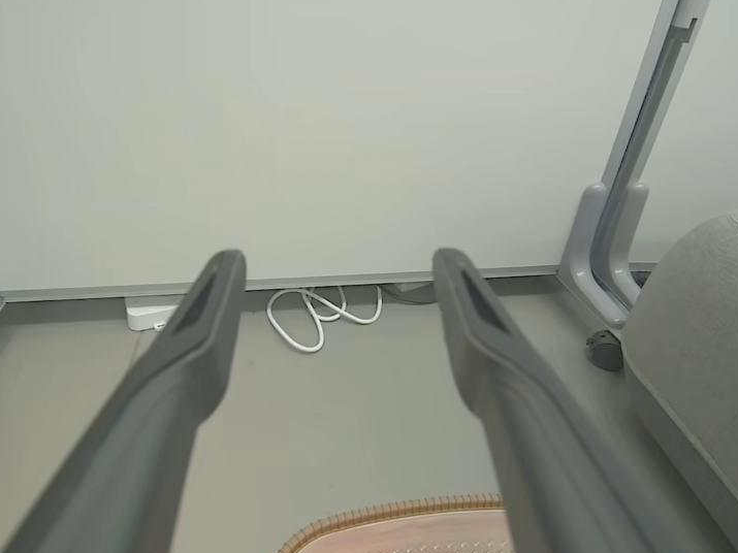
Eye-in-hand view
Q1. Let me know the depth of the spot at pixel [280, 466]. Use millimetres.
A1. The camera is 627 millimetres from the spot at pixel [280, 466].

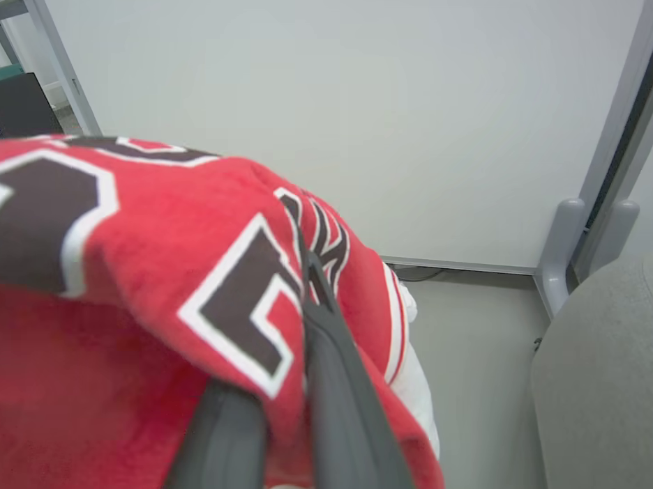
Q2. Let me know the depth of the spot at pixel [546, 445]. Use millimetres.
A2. The camera is 398 millimetres from the spot at pixel [546, 445].

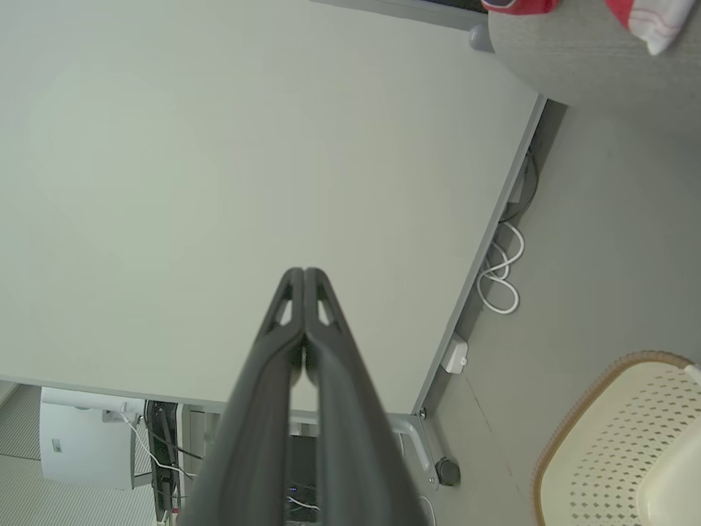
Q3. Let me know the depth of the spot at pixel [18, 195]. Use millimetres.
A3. The camera is 630 millimetres from the spot at pixel [18, 195].

